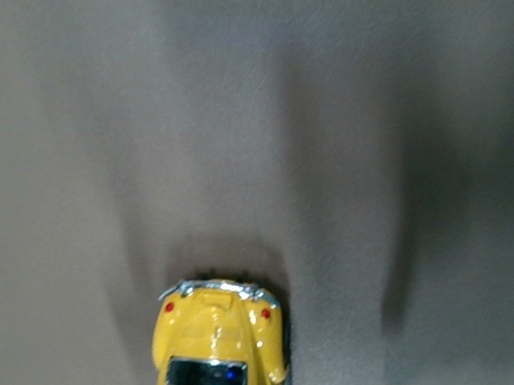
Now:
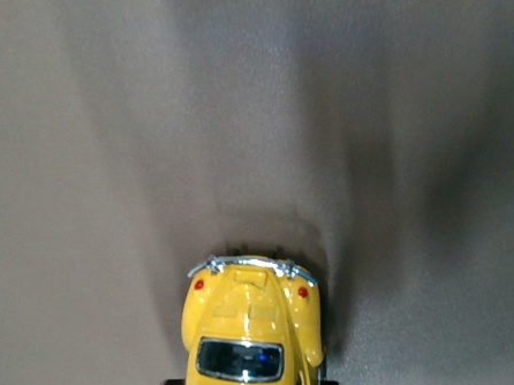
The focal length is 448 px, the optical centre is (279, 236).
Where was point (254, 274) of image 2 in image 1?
[220, 297]
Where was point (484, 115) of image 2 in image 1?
[426, 154]
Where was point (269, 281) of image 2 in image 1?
[234, 304]
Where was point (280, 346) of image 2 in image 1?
[244, 364]
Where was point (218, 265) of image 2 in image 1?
[187, 289]
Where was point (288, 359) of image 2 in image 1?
[252, 376]
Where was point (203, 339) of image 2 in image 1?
[172, 358]
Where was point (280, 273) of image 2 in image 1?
[245, 296]
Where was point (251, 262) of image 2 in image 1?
[218, 285]
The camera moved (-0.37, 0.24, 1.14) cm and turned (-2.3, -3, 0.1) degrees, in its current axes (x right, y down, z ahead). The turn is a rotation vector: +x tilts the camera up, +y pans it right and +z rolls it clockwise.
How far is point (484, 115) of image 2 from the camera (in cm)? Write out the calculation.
In image 1: (426, 154)
Lens distortion: small
Corrected for the turn = (426, 154) rotated by (2.3, 3, -0.1) degrees = (454, 133)
Disparity in x = 454 − 484 = -30 px
Pixels from centre = 454 − 279 = 175 px
Depth = (focal length × move right − pixels from centre × move ahead) / disparity = (448 × (-0.37) − 175 × 1.14) / (-30) = (-165.76 − 199.5) / (-30) = -365.26 / (-30) = 12.2 cm
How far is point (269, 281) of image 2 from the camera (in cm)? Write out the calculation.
In image 1: (234, 304)
Lens distortion: small
Corrected for the turn = (234, 304) rotated by (2.3, 3, -0.1) degrees = (258, 286)
Disparity in x = 258 − 269 = -11 px
Pixels from centre = 258 − 279 = -21 px
Depth = (focal length × move right − pixels from centre × move ahead) / disparity = (448 × (-0.37) − (-21) × 1.14) / (-11) = (-165.76 − (-23.94)) / (-11) = -141.82 / (-11) = 12.9 cm
